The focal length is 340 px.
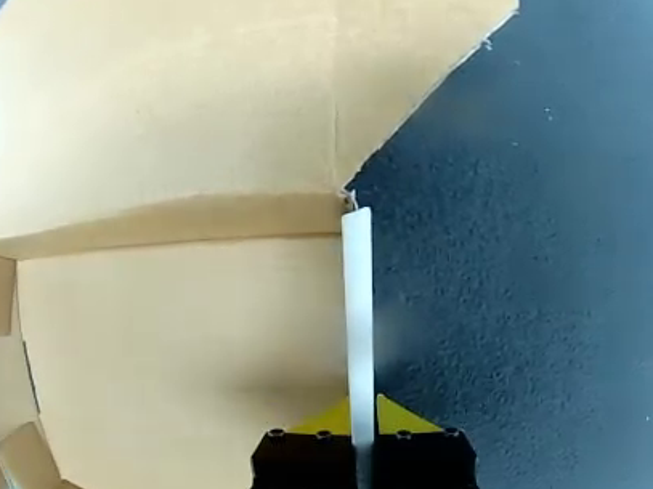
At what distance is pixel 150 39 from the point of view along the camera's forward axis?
12.8 centimetres

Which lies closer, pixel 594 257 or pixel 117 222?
pixel 594 257

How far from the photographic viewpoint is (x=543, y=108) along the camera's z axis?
0.330ft

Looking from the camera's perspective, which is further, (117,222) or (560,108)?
(117,222)

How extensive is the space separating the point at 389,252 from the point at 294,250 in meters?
0.03

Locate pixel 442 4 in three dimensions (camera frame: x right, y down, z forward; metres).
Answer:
(0.043, -0.101, 0.107)

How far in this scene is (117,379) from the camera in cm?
11.5

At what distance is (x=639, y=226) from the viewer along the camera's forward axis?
91 mm

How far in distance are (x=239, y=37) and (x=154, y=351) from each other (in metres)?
0.13

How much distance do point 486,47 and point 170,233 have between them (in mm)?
139

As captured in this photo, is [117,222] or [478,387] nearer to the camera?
[478,387]

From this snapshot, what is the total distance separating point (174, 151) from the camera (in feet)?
0.39

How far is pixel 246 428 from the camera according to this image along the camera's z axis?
4.18 inches

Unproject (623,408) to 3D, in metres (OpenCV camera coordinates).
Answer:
(0.123, 0.066, 0.087)

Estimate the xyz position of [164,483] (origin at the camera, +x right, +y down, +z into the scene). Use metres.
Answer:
(-0.077, 0.103, 0.110)

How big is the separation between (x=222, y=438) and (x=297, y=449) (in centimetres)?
5.6

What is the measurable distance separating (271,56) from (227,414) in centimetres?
13.4

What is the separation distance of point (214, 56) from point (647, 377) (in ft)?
0.75

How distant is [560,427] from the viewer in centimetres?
9.2

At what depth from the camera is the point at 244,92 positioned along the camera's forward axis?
0.383 ft

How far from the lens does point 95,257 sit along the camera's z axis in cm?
12.4
